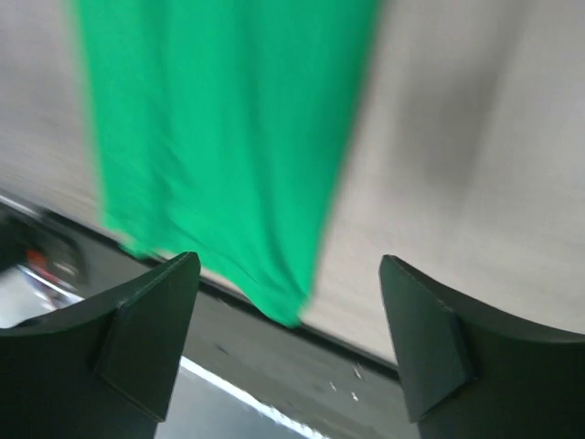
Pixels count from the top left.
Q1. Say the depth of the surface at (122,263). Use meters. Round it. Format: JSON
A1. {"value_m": 0.35}

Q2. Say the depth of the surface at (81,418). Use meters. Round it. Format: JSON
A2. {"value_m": 0.07}

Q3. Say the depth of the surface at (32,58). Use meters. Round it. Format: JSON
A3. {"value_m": 0.28}

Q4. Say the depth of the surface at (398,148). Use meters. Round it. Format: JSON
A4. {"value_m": 0.18}

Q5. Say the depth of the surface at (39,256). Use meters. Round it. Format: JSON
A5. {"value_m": 0.42}

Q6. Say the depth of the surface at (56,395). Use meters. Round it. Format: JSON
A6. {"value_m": 0.06}

